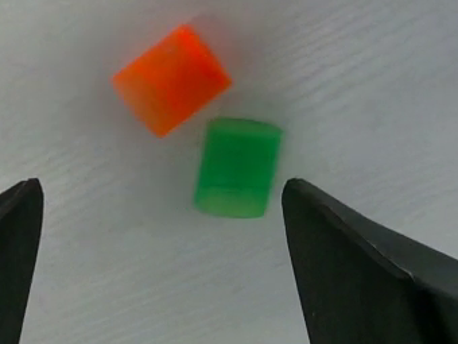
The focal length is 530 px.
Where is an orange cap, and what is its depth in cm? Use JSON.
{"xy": [178, 76], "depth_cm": 16.7}
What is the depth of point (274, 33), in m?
0.175
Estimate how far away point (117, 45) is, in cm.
17.8
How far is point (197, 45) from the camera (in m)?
0.168
